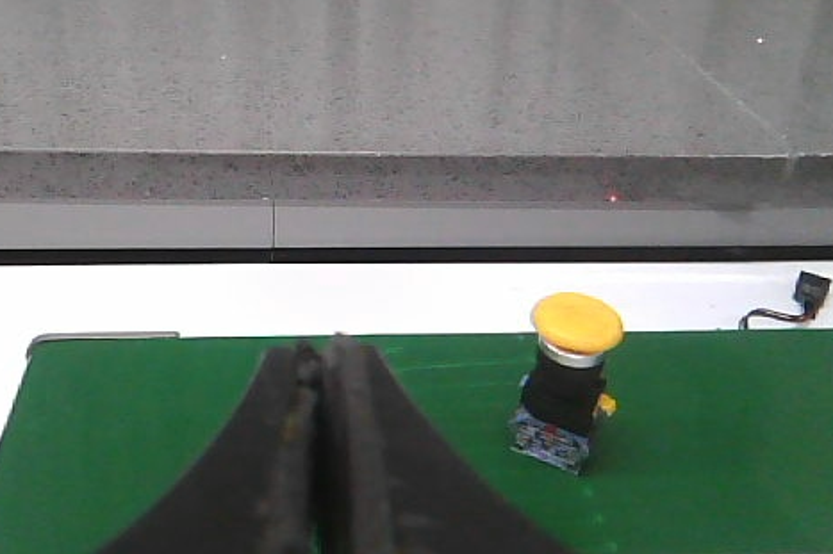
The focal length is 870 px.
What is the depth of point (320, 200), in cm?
63.4
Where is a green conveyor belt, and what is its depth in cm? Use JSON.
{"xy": [742, 448], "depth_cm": 41.0}
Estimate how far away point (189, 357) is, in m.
0.46
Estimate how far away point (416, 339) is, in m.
0.47
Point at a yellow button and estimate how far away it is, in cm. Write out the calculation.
Position in the image: (577, 323)
Opposite edges: (534, 323), (621, 323)
Size in the image = 621 - 534 = 87 px
True size: about 3.8 cm
Depth = focal length * true size / size in the image = 870 * 3.8 / 87 = 38.0 cm
